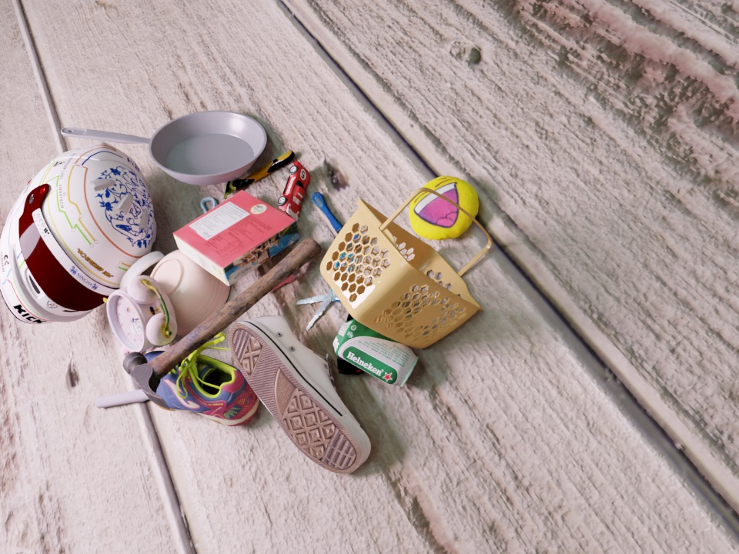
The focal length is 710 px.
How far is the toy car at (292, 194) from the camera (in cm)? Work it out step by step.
Edge pixels: (301, 163), (286, 213)
Real size: about 8.2 cm
Size in pixels = sqrt((301 - 286)^2 + (213 - 163)^2) = 52 px
Distance from the camera = focal length * real size / size in pixels = 710 * 8.2 / 52 = 112.0 cm
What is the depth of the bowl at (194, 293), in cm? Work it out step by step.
Edge pixels: (161, 258), (208, 317)
Real size: about 12.2 cm
Size in pixels = sqrt((208 - 161)^2 + (317 - 258)^2) = 75 px
Distance from the camera = focal length * real size / size in pixels = 710 * 12.2 / 75 = 115.5 cm
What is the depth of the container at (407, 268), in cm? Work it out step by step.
Edge pixels: (345, 223), (478, 311)
Real size: about 19.1 cm
Size in pixels = sqrt((478 - 345)^2 + (311 - 223)^2) = 159 px
Distance from the camera = focal length * real size / size in pixels = 710 * 19.1 / 159 = 85.3 cm
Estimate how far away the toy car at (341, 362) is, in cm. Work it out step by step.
Edge pixels: (349, 314), (361, 374)
Real size: about 8.2 cm
Size in pixels = sqrt((361 - 349)^2 + (374 - 314)^2) = 61 px
Distance from the camera = focal length * real size / size in pixels = 710 * 8.2 / 61 = 95.4 cm
